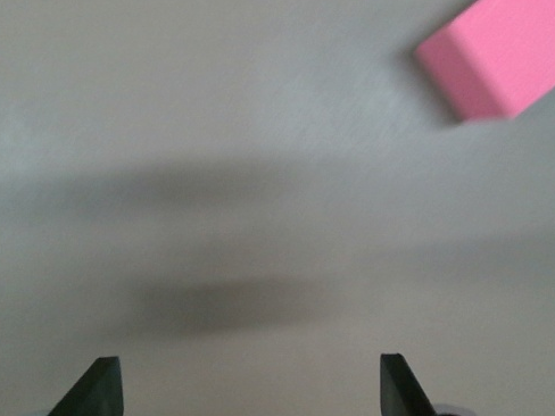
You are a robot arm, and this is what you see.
1. What distance lies between the pink block near column 535, row 27 and the tips of the gripper?
1) 0.214 m 2) 0.329 m
1)
